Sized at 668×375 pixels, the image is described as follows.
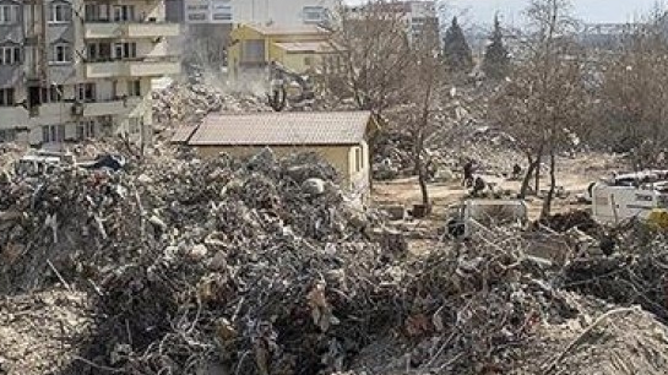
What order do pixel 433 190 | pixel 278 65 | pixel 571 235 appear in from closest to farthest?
pixel 571 235, pixel 433 190, pixel 278 65

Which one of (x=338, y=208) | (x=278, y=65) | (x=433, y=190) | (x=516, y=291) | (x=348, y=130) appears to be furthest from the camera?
(x=278, y=65)

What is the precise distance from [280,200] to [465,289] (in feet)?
22.4

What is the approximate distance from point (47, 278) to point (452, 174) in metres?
20.0

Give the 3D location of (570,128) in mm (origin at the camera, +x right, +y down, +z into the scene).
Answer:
(6068, -1522, 29812)

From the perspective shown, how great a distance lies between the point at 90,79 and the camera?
38.2m

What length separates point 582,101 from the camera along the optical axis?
30.9 metres

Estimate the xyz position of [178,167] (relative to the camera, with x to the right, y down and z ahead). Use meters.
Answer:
(-2.45, -0.33, 18.58)

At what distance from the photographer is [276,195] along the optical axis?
16.4 m

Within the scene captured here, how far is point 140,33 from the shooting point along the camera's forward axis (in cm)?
3944

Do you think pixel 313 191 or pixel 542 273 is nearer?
pixel 542 273

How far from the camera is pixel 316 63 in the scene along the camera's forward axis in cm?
5646

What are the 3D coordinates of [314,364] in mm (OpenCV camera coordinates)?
(-164, 1518, 10241)

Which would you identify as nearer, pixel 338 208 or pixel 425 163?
pixel 338 208

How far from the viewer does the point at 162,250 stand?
12.5 m

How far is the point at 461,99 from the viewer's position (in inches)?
1935

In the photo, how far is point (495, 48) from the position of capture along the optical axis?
231ft

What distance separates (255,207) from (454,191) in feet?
49.3

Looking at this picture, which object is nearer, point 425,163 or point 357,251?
point 357,251

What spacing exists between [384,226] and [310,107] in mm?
24215

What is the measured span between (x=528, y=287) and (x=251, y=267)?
115 inches

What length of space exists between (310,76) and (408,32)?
260 inches

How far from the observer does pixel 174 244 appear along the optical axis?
43.4 ft
